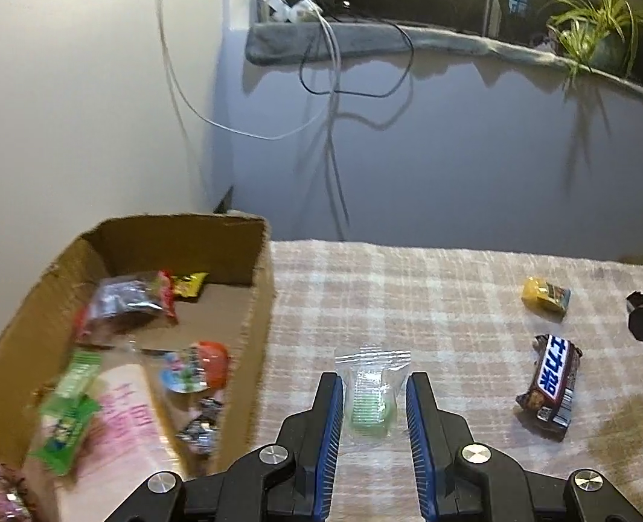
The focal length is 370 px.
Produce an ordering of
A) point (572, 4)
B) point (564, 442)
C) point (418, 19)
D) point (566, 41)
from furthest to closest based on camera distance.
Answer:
point (418, 19) → point (572, 4) → point (566, 41) → point (564, 442)

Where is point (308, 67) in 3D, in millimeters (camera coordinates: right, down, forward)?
(-33, -348, 606)

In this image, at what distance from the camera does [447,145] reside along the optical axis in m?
0.66

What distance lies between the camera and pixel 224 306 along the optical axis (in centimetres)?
27.8

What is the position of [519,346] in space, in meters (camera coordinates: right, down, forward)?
(0.146, 0.062, 0.242)

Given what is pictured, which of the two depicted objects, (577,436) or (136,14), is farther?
(136,14)

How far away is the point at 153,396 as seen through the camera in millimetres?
175

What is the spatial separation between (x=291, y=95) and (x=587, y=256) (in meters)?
0.78

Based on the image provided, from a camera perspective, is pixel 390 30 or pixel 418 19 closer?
pixel 390 30

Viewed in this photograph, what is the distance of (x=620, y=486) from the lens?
141 millimetres

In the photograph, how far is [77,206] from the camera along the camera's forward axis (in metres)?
0.30

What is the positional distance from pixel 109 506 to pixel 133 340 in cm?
14.2

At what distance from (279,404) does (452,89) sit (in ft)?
2.00

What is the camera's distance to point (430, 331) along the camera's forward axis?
0.847ft

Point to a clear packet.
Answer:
(371,401)

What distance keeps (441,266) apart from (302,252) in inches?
4.91

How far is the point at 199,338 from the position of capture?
0.25 meters

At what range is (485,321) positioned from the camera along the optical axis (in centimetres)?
26.4
